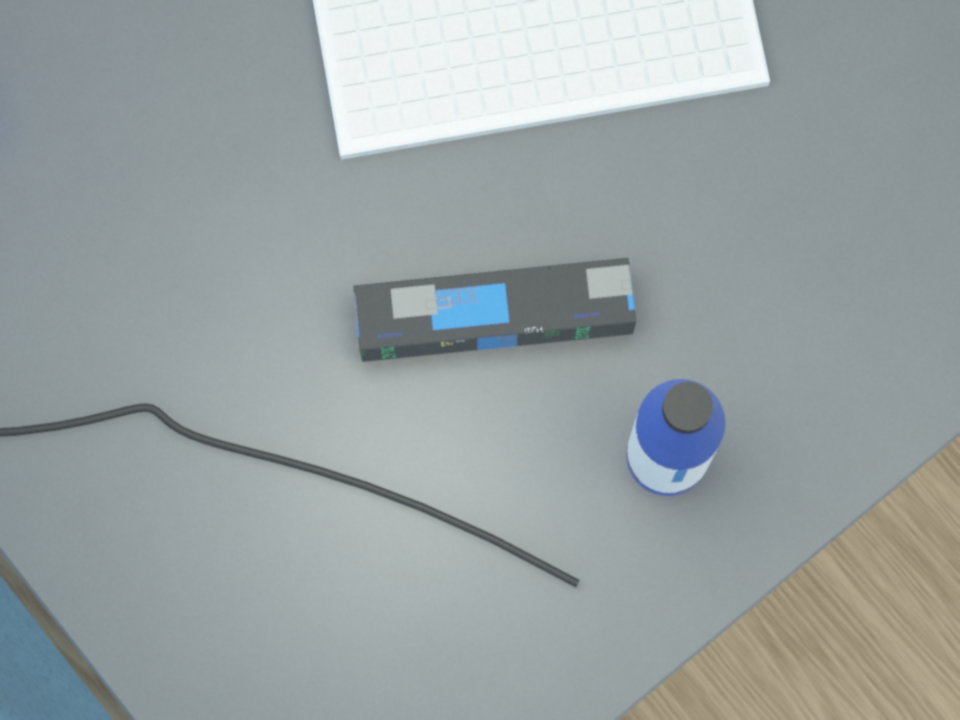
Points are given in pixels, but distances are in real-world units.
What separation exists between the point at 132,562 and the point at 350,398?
183 millimetres

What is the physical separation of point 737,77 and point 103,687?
3.837 feet

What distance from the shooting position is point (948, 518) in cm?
259.9

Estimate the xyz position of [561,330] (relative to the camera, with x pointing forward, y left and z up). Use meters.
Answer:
(1.637, -0.054, 0.020)

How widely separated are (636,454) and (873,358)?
0.647 ft

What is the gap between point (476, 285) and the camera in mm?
1641

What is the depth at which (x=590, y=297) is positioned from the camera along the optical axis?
1.639 m

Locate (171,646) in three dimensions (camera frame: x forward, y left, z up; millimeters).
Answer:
(1630, 205, -190)

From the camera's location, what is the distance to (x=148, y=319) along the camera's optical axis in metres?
1.676

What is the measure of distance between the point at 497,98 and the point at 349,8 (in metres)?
0.122

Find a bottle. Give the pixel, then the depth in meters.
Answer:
[675,437], 1.505 meters

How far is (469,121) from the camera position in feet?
5.546

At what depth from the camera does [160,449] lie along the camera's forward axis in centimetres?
165.8

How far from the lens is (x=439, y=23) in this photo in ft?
5.594

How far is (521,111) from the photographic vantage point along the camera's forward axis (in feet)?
5.551
